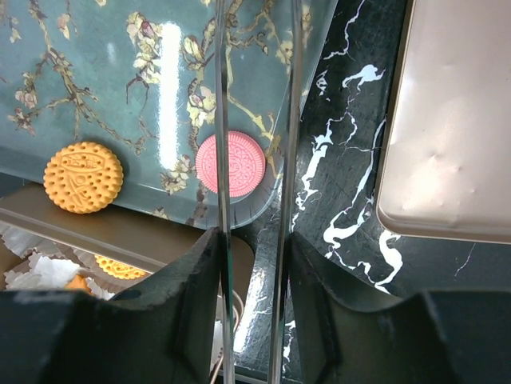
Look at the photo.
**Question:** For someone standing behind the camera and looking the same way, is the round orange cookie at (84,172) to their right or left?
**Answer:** left

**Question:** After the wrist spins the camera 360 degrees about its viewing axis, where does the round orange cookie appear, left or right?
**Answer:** left

